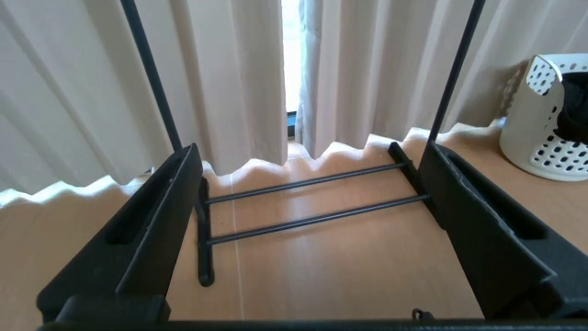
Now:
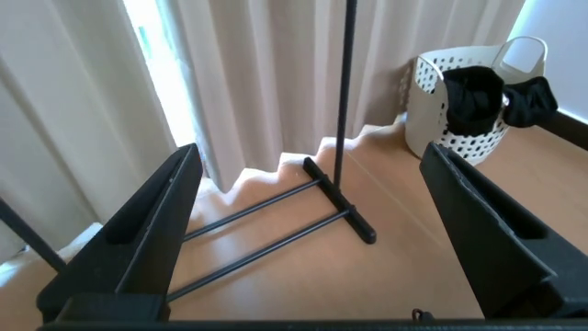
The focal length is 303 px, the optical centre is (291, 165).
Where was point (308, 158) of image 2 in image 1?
[395, 143]
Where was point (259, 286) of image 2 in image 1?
[334, 241]
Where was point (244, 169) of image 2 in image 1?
[333, 142]
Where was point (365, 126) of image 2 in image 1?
[457, 124]
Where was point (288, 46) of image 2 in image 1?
[402, 30]
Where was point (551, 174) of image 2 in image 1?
out of view
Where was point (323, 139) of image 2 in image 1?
[412, 129]
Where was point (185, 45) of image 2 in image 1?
[317, 15]
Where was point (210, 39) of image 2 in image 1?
[337, 13]
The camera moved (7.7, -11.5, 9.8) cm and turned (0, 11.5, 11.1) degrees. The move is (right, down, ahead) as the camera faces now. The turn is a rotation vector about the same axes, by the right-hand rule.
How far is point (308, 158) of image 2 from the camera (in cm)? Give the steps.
In image 1: (395, 143)
Lens distortion: small
With the camera's turn undone = (395, 143) rotated by (0, -11.5, -11.1) degrees = (325, 131)
Disparity in y = 131 - 158 = -27 px
Pixels from centre = 131 - 165 = -34 px
Depth = (focal length * move down - pixels from centre * move ahead) / disparity = (303 * (-11.5) - (-34) * 9.8) / (-27) = (-3484.5 - (-333.2)) / (-27) = -3151.3 / (-27) = 116.7 cm
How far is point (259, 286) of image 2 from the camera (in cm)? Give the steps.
In image 1: (334, 241)
Lens distortion: small
With the camera's turn undone = (334, 241) rotated by (0, -11.5, -11.1) degrees = (287, 236)
Disparity in y = 236 - 286 = -50 px
Pixels from centre = 236 - 165 = 71 px
Depth = (focal length * move down - pixels from centre * move ahead) / disparity = (303 * (-11.5) - 71 * 9.8) / (-50) = (-3484.5 - 695.8) / (-50) = -4180.3 / (-50) = 83.6 cm
